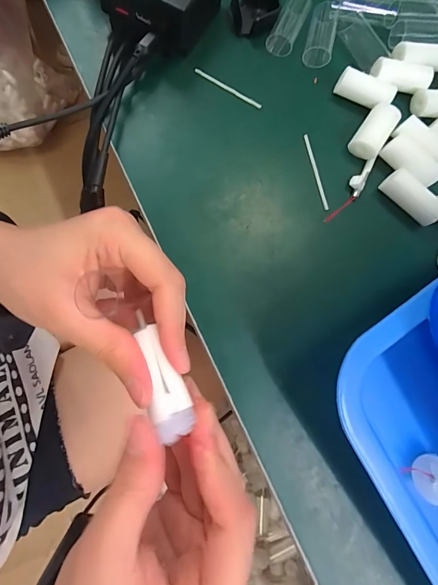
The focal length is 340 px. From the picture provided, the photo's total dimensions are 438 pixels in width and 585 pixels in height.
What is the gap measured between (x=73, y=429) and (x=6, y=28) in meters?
0.963

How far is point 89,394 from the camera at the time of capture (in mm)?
365

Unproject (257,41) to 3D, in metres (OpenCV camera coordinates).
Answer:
(0.032, -0.211, 0.252)

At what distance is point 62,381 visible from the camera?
0.368m

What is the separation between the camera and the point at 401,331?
0.641ft

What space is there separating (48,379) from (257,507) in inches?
15.71

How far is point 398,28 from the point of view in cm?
26.8

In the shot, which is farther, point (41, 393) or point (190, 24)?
point (41, 393)

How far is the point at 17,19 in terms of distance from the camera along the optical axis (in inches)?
26.54

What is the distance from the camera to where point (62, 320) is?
0.155 meters

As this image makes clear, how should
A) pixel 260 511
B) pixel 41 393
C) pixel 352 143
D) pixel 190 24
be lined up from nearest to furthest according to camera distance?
pixel 190 24 → pixel 352 143 → pixel 41 393 → pixel 260 511

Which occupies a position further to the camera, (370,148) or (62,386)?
(62,386)

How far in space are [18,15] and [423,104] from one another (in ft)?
3.092

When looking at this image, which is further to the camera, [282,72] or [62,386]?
[62,386]

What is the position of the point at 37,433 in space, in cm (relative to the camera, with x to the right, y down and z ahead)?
(-17.9, 12.6, 34.8)

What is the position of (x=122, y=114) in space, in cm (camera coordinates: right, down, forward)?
(-7.8, -14.4, 24.0)

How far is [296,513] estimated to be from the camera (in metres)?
0.245

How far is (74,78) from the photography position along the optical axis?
2.841ft

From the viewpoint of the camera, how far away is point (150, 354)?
16.9cm

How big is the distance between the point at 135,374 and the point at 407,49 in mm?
308

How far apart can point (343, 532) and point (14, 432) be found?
0.927 ft

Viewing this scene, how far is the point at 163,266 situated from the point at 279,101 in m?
0.183

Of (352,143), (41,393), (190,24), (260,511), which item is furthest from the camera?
(260,511)
